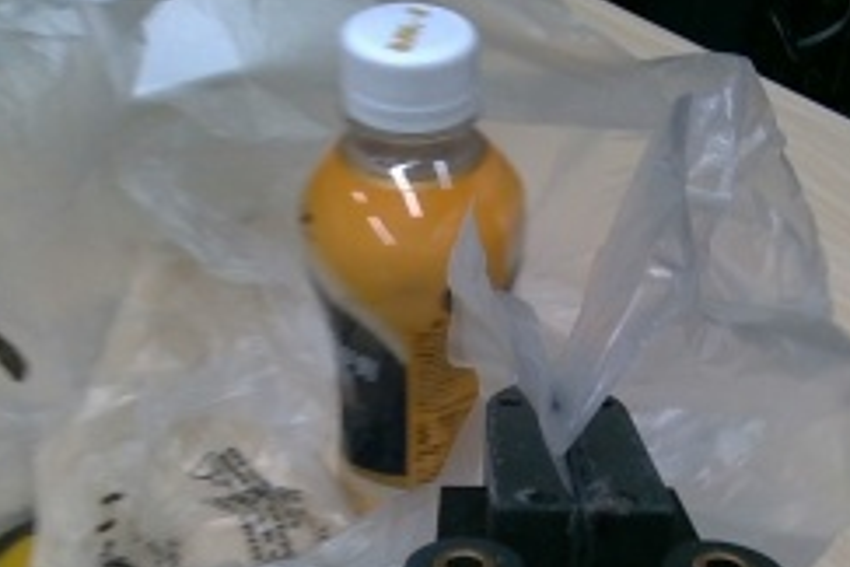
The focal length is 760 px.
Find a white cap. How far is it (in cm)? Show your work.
Location: (407, 75)
Edges: (341, 68), (477, 68)
Size in the image = 477 − 341 = 136 px
Real size ≈ 2.9 cm
Depth = focal length × real size ÷ size in the image = 760 × 2.9 ÷ 136 = 16.2 cm
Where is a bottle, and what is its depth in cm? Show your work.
Location: (414, 169)
Edges: (313, 266), (520, 230)
Size in the image = √((520 − 313)² + (266 − 230)²) = 210 px
Real size ≈ 5.2 cm
Depth = focal length × real size ÷ size in the image = 760 × 5.2 ÷ 210 = 18.8 cm
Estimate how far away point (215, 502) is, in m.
0.269
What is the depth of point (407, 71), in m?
0.158
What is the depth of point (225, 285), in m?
0.308
